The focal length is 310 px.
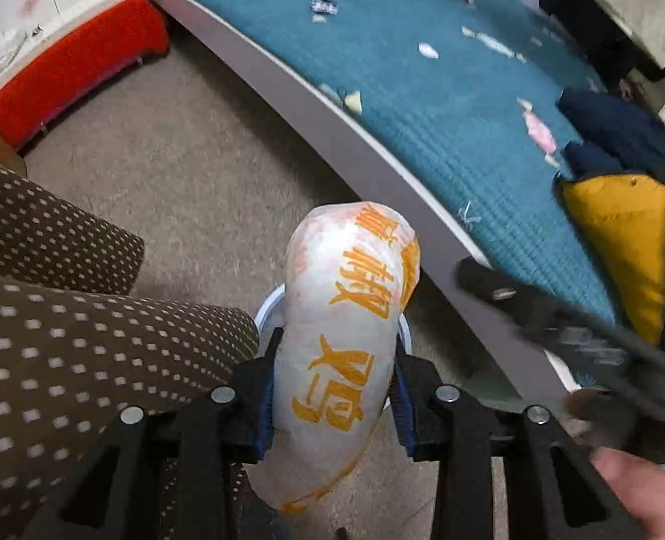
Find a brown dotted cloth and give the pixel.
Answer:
[28,324]

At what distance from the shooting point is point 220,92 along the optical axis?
0.89m

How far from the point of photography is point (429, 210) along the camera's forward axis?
38.5cm

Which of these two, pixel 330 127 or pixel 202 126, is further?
pixel 202 126

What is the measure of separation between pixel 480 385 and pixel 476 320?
0.33m

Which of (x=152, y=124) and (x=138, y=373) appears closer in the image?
(x=138, y=373)

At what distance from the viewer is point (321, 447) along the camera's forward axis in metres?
0.09

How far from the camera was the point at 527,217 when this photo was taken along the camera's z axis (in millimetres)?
352

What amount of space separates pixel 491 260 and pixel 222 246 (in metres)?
0.61

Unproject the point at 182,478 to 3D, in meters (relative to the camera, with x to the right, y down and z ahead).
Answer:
(-0.032, 0.045, 0.049)

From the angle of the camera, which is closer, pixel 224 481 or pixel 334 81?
pixel 224 481

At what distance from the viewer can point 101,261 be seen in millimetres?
245

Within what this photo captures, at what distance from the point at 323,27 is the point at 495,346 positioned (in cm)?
63.0

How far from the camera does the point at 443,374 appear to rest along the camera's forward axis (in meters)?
0.71

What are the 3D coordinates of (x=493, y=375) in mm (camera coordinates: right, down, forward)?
(392, 260, 655)

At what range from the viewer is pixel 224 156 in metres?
0.81

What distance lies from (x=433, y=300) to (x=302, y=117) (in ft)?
1.76

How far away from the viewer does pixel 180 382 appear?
6.16 inches
